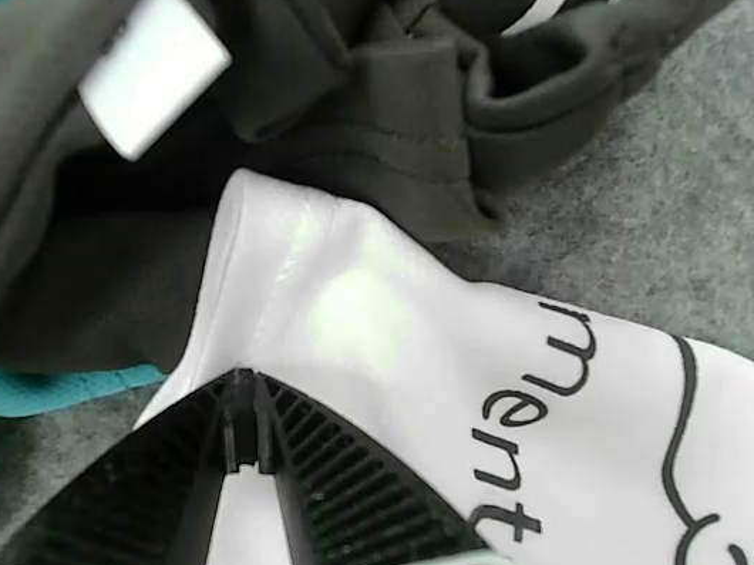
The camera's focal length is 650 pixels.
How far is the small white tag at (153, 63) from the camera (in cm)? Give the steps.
Physical size ≈ 1.6 cm
Edges: (95, 123), (199, 16)
Size in the image = √((199 - 95)² + (123 - 16)²) = 149 px
Distance = focal length × physical size / size in the image = 650 × 1.6 / 149 = 7.0 cm
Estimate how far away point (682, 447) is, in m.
0.145
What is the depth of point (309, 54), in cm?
8.4
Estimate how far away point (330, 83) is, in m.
0.088
